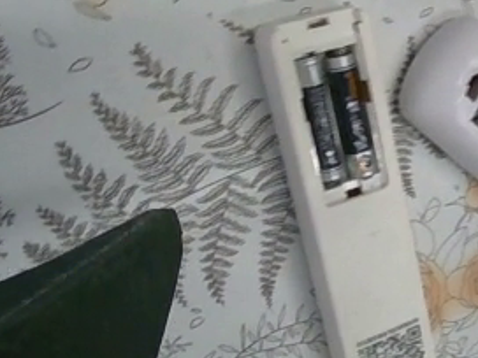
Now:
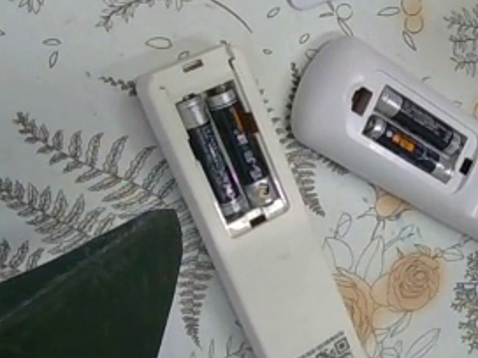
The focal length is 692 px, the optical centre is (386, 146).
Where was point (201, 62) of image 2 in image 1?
[326, 21]
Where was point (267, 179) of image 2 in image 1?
[371, 152]
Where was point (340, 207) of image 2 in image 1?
[431, 192]
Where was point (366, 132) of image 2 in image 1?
[475, 119]
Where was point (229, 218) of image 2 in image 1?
[326, 185]
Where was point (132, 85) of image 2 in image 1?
[251, 33]
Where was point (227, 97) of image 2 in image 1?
[345, 61]
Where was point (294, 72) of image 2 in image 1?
[410, 46]
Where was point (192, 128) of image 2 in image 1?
[306, 88]
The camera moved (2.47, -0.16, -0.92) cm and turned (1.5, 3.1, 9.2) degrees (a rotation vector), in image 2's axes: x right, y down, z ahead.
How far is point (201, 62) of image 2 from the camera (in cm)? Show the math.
Same point in image 1: (326, 21)
Lens distortion: small
With the camera's turn undone = (326, 21) rotated by (-1.5, -3.1, -9.2) degrees = (271, 53)
Parallax in x = 271 - 201 = 70 px
Pixels from centre = 271 - 386 = -115 px
Depth = (focal length * move right - pixels from centre * move ahead) / parallax = (692 * 2.47 - (-115) * (-0.92)) / 70 = (1709.24 - 105.8) / 70 = 1603.44 / 70 = 22.9 cm
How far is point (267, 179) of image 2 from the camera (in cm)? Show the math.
Same point in image 1: (371, 152)
Lens distortion: small
With the camera's turn undone = (371, 152) rotated by (-1.5, -3.1, -9.2) degrees = (336, 175)
Parallax in x = 336 - 267 = 69 px
Pixels from centre = 336 - 386 = -50 px
Depth = (focal length * move right - pixels from centre * move ahead) / parallax = (692 * 2.47 - (-50) * (-0.92)) / 69 = (1709.24 - 46) / 69 = 1663.24 / 69 = 24.1 cm
